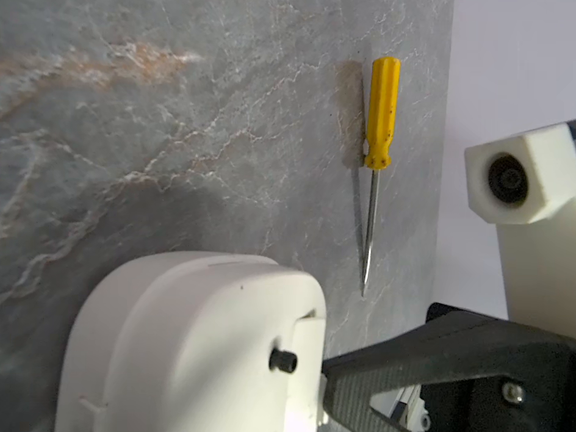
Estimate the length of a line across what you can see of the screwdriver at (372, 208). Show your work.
True span: about 16.1 cm
Opposite edges: (364, 296), (387, 56)
Span in pixels = sqrt((387 - 364)^2 + (296 - 56)^2) = 241 px
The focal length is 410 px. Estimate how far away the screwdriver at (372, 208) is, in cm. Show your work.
Depth = focal length * true span / span in pixels = 410 * 16.1 / 241 = 27.4 cm
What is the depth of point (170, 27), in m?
0.130
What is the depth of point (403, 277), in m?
0.429
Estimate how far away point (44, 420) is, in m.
0.107
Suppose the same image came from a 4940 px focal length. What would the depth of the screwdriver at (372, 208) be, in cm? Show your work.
Depth = focal length * true span / span in pixels = 4940 * 16.1 / 241 = 330.0 cm
